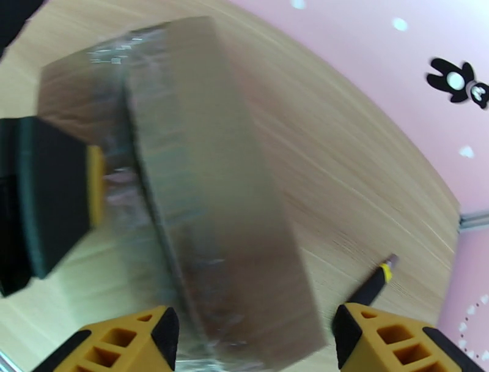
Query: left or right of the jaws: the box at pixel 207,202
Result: Looks like left.
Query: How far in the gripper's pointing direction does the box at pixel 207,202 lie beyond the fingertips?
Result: 53 mm or so.
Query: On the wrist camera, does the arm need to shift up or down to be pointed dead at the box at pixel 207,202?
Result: Head up to aim at the box at pixel 207,202.
